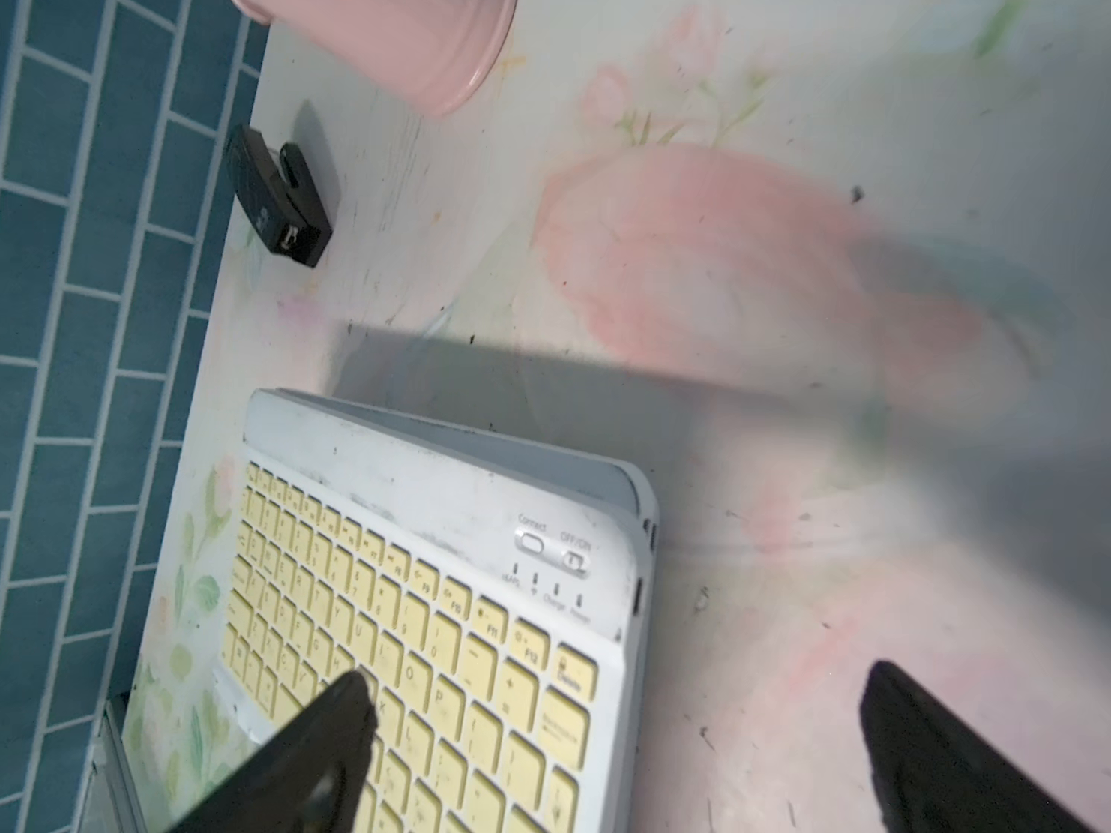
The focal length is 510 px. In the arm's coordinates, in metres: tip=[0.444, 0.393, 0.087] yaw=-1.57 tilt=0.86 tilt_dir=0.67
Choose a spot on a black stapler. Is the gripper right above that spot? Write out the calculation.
Black stapler: at (279, 203)
Going straight down, the gripper lands at: (740, 618)
Error right in the image ≈ -0.268 m
Error up in the image ≈ 0.194 m
Image right, in the arm's axes = (cos(yaw), sin(yaw)) = (cos(-1.57), sin(-1.57)) = (0.001, -1.000)
Image up, in the arm's axes = (-sin(yaw), cos(yaw)) = (1.000, 0.001)
Move = error right × image right + error up × image up = -0.268 × (0.001, -1.000) + 0.194 × (1.000, 0.001) = (0.194, 0.268) m
Goal = tip + move = (0.444, 0.393) + (0.194, 0.268) = (0.638, 0.661) m
Distance to move = √(0.194² + 0.268²) = 0.331 m
Lined up (within 0.02 m)? 0.331 ≥ 0.02, so no
